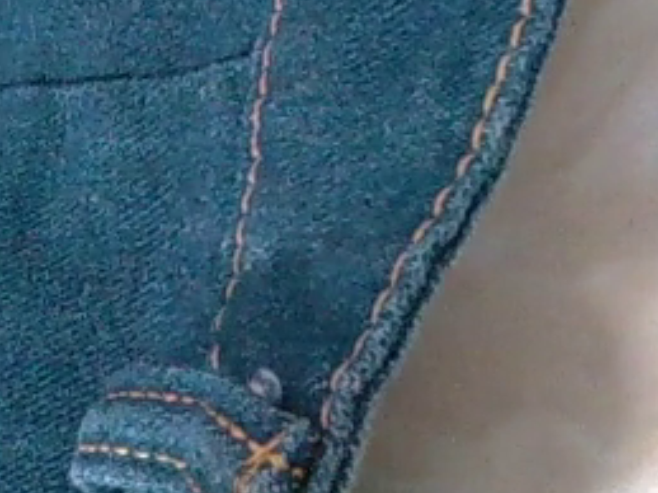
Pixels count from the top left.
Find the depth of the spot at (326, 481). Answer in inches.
3.7 in
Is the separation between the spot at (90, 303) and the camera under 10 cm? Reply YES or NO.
NO
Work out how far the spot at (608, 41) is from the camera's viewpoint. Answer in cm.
13.9 cm
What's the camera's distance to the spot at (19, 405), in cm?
16.6 cm
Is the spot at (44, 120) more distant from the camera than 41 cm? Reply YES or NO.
NO
